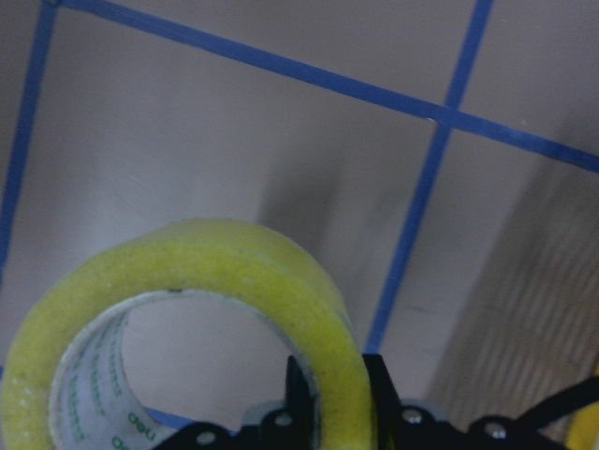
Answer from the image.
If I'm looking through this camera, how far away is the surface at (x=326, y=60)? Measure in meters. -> Roughly 0.259 meters.
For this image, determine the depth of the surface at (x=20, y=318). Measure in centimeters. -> I'd estimate 28.0 centimeters.
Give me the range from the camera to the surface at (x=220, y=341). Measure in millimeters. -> Maybe 283 millimeters.
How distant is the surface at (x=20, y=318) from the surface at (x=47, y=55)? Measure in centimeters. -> approx 16.7 centimeters
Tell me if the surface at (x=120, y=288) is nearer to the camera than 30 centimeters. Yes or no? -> Yes.
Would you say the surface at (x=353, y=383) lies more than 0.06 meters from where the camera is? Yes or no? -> Yes.
